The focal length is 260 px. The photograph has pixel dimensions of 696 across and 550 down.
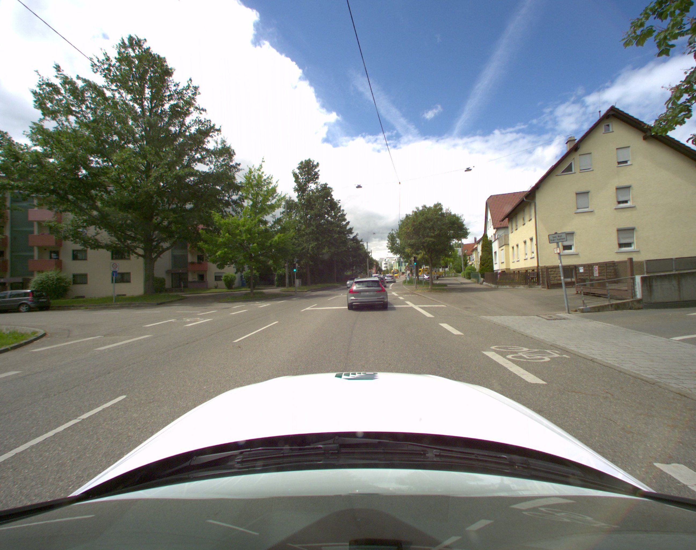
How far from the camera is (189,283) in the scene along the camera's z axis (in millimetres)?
36564

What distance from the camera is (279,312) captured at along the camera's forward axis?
41.3 feet

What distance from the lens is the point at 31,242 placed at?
28.1m

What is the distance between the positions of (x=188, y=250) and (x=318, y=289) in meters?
19.6

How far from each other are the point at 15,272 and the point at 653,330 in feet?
165

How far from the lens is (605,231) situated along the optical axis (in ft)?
61.9

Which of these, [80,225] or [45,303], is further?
[80,225]

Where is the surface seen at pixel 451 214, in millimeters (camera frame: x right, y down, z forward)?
(8116, -4807, 21395)

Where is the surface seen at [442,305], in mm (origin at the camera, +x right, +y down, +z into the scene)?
(4446, 1542, 12871)

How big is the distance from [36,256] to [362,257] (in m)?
46.2

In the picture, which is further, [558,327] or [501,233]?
[501,233]

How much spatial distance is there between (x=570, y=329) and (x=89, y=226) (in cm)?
3563

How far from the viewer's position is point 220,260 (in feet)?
70.3

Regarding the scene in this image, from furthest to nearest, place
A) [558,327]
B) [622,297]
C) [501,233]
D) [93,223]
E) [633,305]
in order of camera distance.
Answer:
[501,233] → [93,223] → [622,297] → [633,305] → [558,327]

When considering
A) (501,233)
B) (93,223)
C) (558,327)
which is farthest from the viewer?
(501,233)

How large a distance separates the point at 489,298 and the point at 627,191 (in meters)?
14.3

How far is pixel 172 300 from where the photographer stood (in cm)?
2177

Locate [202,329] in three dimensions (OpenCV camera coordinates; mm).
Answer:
(-5080, 1871, 8812)

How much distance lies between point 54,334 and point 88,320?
11.0 feet

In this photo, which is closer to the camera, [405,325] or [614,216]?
[405,325]

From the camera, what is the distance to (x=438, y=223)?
66.2 ft

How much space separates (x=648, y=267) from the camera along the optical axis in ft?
33.7

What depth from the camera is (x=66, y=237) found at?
79.9 ft
